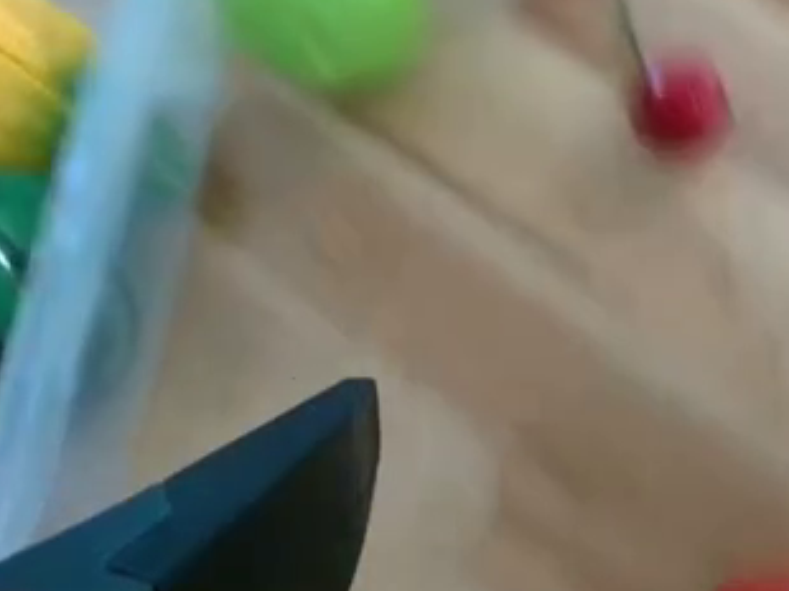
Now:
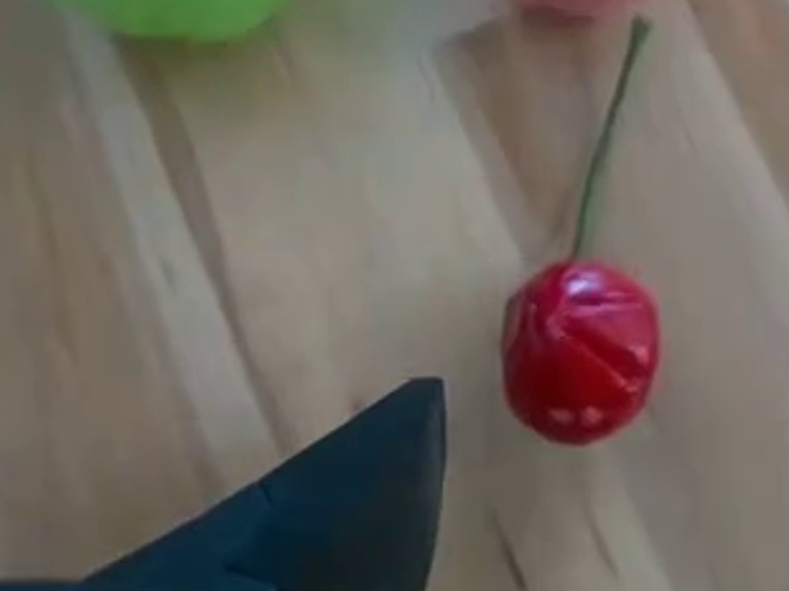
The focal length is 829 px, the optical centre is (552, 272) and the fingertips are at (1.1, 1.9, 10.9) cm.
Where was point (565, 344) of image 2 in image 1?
[670, 96]
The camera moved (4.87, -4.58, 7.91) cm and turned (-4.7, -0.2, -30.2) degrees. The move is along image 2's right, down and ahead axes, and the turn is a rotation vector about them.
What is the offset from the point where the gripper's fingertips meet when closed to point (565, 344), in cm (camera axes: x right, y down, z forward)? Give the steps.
Match in image 1: (670, 96)
Lens distortion: small
With the camera's turn undone = (670, 96) rotated by (4.7, 0.2, 30.2) degrees = (766, 113)
Disparity in y = 113 − 344 = -231 px
Pixels from centre = 113 − 272 = -159 px
Depth = (focal length × move down − pixels from centre × move ahead) ÷ disparity = (829 × (-4.58) − (-159) × 7.91) ÷ (-231) = (-3796.82 − (-1257.69)) ÷ (-231) = -2539.13 ÷ (-231) = 11.0 cm
Right of the camera = (x − centre x) × depth ÷ focal length = (565 − 552) × 11.0 ÷ 829 = 0.2 cm
Down from the camera = (y − centre y) × depth ÷ focal length = (344 − 272) × 11.0 ÷ 829 = 1.0 cm
Offset = (right, down, depth) − fingertips = (0.2, 1.0, 11.0) − (1.1, 1.9, 10.9) = (-0.9, -0.9, 0.1) cm
Between the fingers? yes
